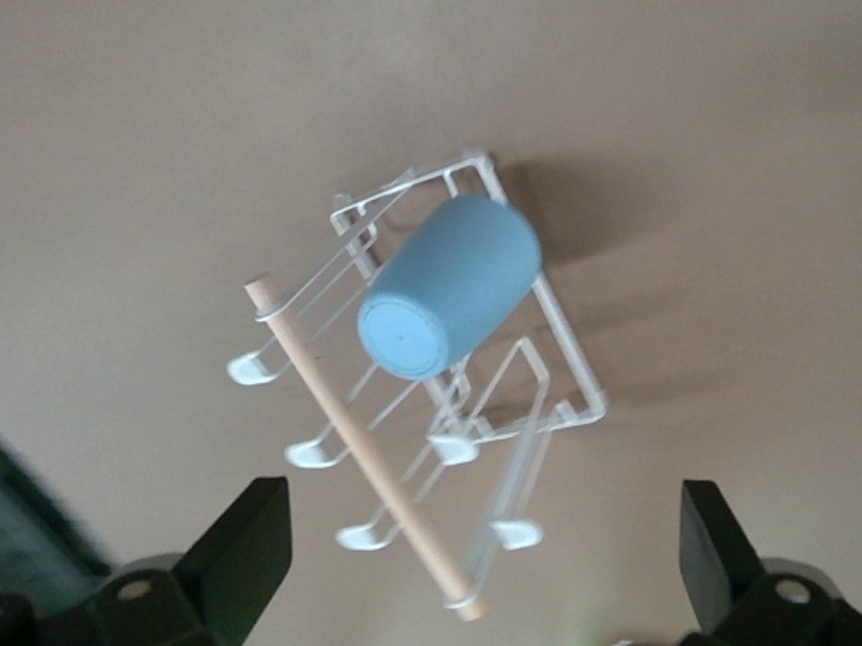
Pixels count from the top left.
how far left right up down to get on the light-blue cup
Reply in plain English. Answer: Adjust 2.9cm to the left and 4.0cm up.
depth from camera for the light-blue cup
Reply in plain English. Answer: About 33.5cm.
